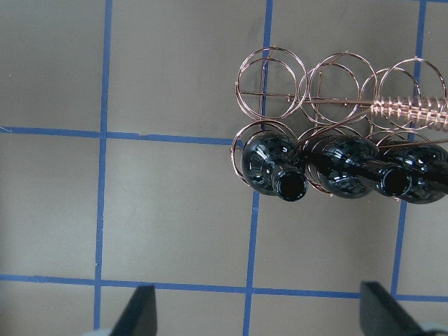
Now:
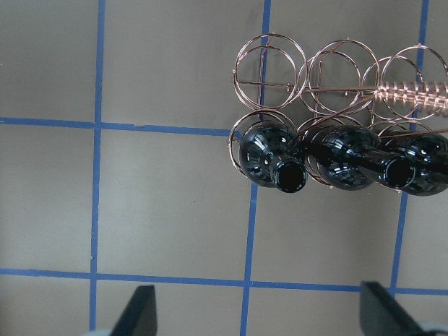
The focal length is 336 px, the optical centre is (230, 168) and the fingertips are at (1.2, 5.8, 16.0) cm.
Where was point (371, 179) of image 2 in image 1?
[370, 188]
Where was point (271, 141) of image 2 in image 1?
[272, 151]
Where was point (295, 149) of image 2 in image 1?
[295, 158]
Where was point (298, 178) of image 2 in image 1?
[299, 187]
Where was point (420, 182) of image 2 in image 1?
[418, 191]
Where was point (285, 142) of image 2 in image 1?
[286, 152]
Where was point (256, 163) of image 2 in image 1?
[259, 172]
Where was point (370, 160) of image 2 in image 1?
[368, 170]
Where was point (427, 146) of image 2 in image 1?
[424, 155]
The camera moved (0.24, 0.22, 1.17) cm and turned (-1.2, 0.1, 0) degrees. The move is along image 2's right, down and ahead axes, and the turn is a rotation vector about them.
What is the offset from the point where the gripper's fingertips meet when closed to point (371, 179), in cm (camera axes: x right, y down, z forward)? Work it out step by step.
Match in image 1: (370, 188)
Lens distortion: small
With the camera's turn undone = (370, 188) rotated by (1.2, -0.1, 0) degrees = (369, 181)
Disparity in x = 369 - 371 = -2 px, too small to triangulate
Depth ≈ 28.9 cm
Right of the camera = (x - centre x) * depth / focal length = (371 - 230) * 28.9 / 336 = 12.1 cm
Down from the camera = (y - centre y) * depth / focal length = (179 - 168) * 28.9 / 336 = 0.9 cm
Offset = (right, down, depth) - fingertips = (12.1, 0.9, 28.9) - (1.2, 5.8, 16.0) = (10.9, -4.9, 12.9) cm
Between the fingers? no
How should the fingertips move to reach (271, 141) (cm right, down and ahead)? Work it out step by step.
Match in image 1: (272, 151)
Lens distortion: small
With the camera's turn undone = (272, 151) rotated by (1.2, -0.1, 0) degrees = (271, 144)
Disparity in y = 144 - 141 = 3 px, too small to triangulate
Depth ≈ 33.2 cm
Right of the camera = (x - centre x) * depth / focal length = (271 - 230) * 33.2 / 336 = 4.1 cm
Down from the camera = (y - centre y) * depth / focal length = (141 - 168) * 33.2 / 336 = -2.7 cm
Offset = (right, down, depth) - fingertips = (4.1, -2.7, 33.2) - (1.2, 5.8, 16.0) = (2.9, -8.5, 17.2) cm
Between the fingers? no
